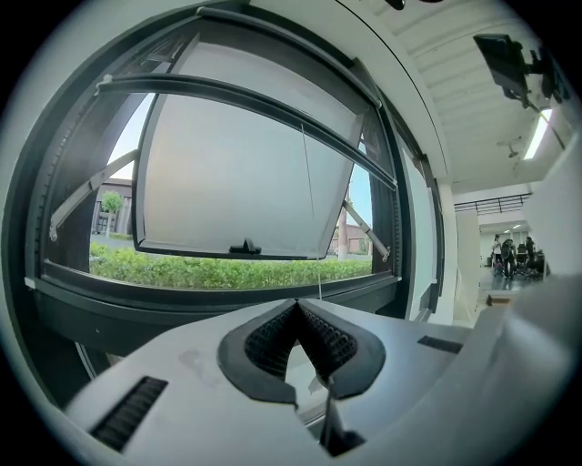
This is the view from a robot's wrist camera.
camera-to-spot at column 383, row 123 distance - 44 centimetres
camera-to-spot at column 283, row 127 distance - 42 centimetres
camera-to-spot at column 360, row 188 distance - 56 centimetres
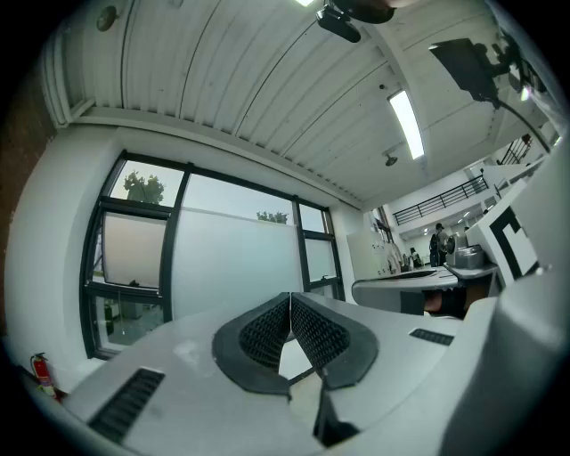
camera-to-spot at column 331, row 226 distance - 265 centimetres
camera-to-spot at column 320, row 205 distance - 274 centimetres
camera-to-spot at column 366, row 188 distance - 268 centimetres
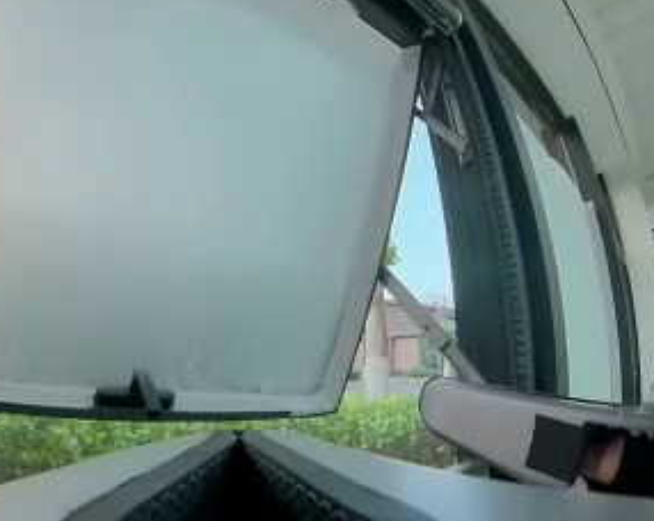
camera-to-spot at column 261, row 364 distance - 56 centimetres
camera-to-spot at column 149, row 106 distance - 39 centimetres
camera-to-spot at column 161, row 279 distance - 44 centimetres
